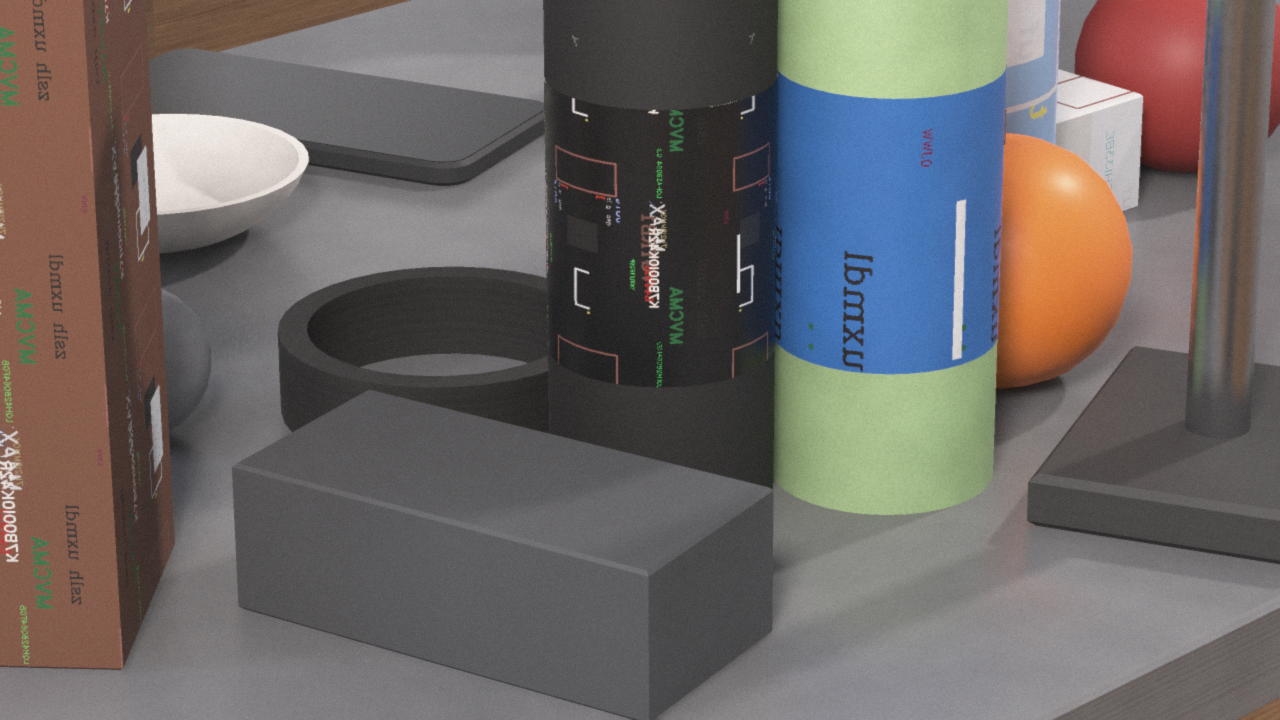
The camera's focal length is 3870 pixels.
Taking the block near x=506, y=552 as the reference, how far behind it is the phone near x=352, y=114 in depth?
39.0 centimeters.
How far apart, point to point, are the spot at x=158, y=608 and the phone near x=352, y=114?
Around 36.7 centimeters.
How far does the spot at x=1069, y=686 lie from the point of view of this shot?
92.7 centimeters from the camera.
